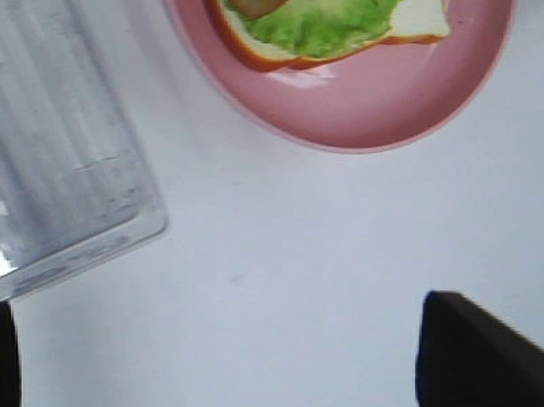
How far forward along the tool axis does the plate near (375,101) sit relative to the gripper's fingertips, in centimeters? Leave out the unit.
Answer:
28.0
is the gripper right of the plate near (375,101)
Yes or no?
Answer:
no
